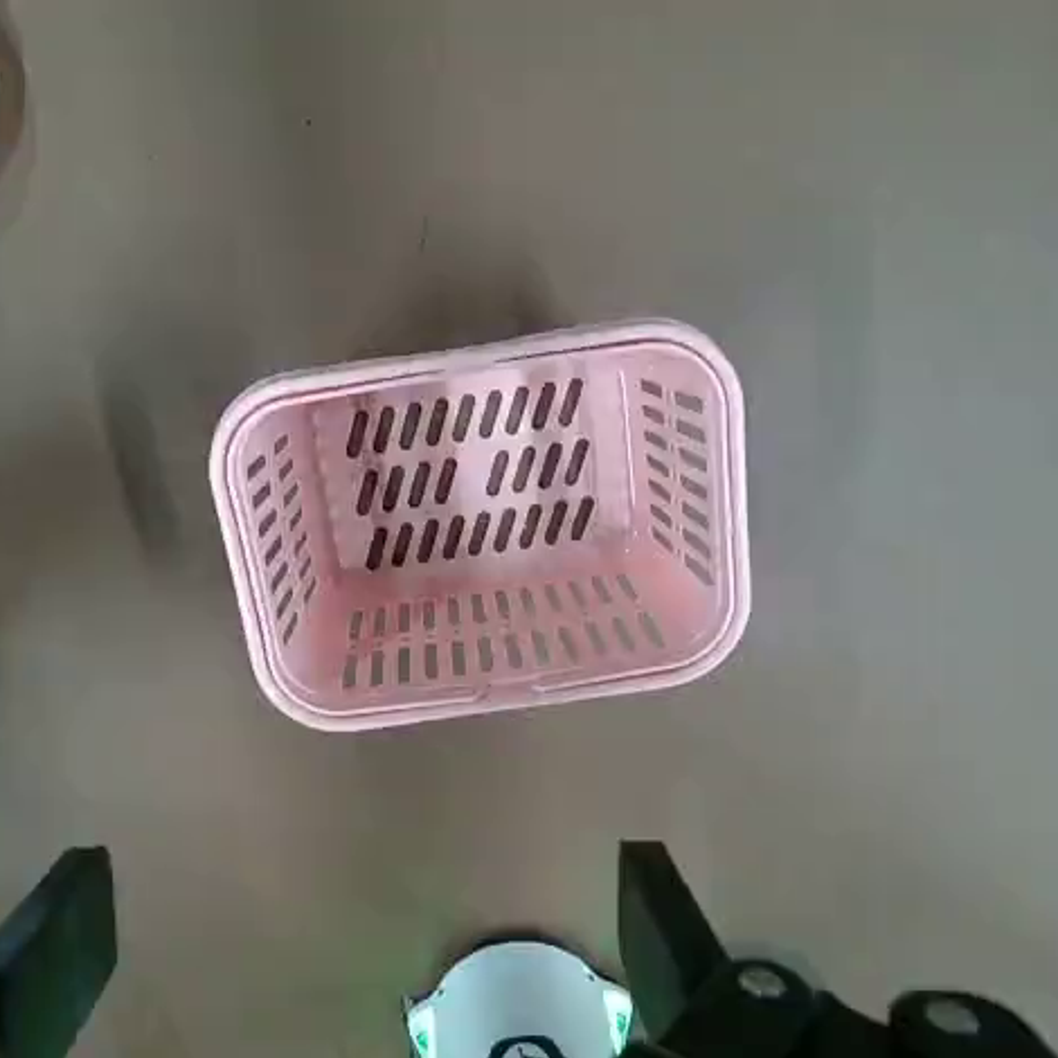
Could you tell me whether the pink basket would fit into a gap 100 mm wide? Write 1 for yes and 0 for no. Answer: 0
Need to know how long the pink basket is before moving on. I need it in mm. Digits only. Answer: 271
